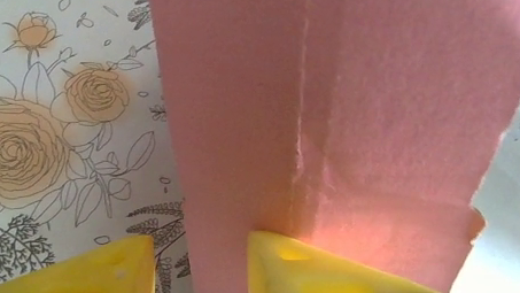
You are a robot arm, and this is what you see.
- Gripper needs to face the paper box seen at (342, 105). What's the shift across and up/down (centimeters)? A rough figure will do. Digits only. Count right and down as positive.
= [+2, -4]
